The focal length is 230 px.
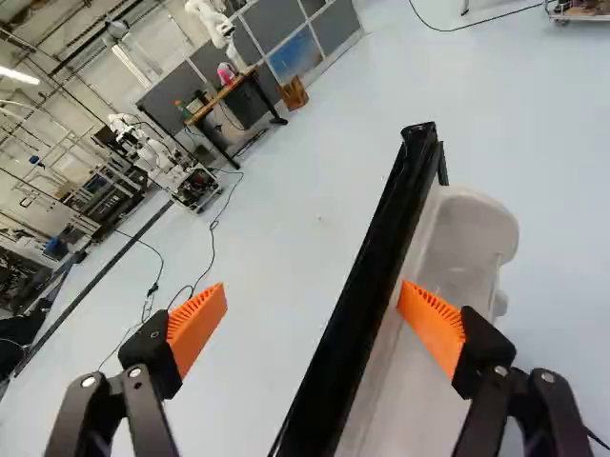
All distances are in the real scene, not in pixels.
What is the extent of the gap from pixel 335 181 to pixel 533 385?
1.66m

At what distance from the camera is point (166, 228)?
2.96m

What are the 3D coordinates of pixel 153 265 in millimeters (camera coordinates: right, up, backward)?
(-1736, -297, -2450)

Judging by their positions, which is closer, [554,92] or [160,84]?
[554,92]

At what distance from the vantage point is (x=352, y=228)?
4.339 ft

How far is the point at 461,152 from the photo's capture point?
1231mm

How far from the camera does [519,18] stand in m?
1.70

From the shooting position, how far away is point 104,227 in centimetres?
432.9

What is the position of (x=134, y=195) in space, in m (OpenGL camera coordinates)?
(-3.516, 0.828, -4.418)

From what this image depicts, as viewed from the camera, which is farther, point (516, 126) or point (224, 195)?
point (224, 195)

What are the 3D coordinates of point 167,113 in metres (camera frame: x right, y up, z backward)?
(-1.767, 1.494, -2.705)

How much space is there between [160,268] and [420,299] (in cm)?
274.1

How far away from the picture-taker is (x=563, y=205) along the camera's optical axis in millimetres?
832

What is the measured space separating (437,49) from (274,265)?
2457 millimetres

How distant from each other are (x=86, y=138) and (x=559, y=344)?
7.19 m

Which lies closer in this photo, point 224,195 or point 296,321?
point 296,321

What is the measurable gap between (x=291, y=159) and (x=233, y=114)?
57.11 inches

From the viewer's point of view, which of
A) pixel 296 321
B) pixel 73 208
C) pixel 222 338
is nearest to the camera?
pixel 296 321

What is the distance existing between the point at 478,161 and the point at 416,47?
201.8 cm

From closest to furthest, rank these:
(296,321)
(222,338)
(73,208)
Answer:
(296,321), (222,338), (73,208)

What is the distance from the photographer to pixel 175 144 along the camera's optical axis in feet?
8.60

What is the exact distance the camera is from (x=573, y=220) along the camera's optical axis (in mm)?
788

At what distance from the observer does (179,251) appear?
2329 mm
